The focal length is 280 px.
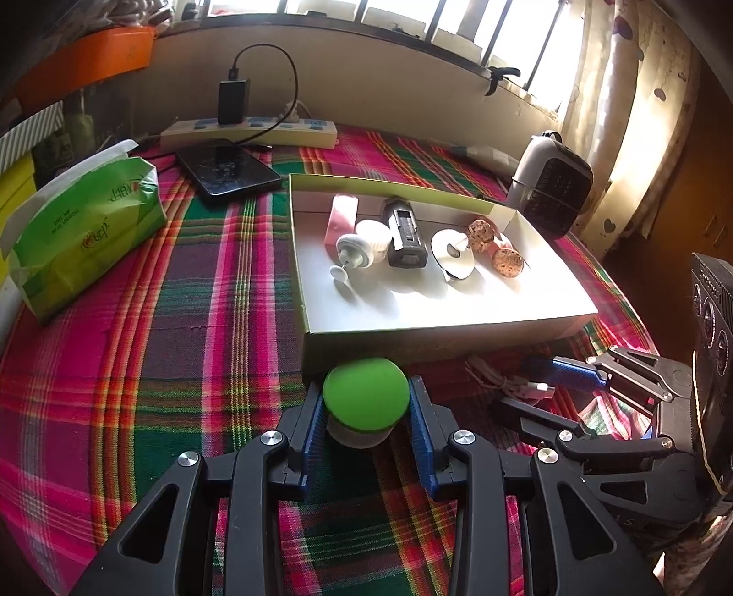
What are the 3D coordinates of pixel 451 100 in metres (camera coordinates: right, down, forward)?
(0.174, -0.434, 0.440)

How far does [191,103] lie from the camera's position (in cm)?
32.0

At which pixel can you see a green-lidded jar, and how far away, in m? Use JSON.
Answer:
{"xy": [365, 407], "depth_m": 0.098}

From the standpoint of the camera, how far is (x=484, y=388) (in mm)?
153

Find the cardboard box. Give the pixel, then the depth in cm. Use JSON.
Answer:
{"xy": [449, 337], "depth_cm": 13.2}

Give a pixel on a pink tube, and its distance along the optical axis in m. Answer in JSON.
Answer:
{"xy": [341, 217], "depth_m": 0.185}

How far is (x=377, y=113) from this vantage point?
1.462 feet

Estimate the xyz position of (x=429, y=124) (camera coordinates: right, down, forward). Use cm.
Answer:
(13.3, -38.7, 48.2)

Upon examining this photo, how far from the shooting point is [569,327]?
182 mm

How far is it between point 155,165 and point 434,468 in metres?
0.390

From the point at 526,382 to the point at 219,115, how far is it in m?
0.447

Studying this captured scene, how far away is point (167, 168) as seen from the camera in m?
0.232

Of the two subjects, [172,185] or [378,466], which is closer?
[378,466]

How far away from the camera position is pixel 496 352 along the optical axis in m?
0.170

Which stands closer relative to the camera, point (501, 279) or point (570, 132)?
point (501, 279)

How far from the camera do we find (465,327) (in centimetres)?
12.9

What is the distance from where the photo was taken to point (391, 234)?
192mm

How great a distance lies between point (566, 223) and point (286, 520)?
0.430 m

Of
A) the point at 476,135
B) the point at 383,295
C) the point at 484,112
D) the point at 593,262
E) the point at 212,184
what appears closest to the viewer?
the point at 383,295

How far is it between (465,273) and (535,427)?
127 millimetres
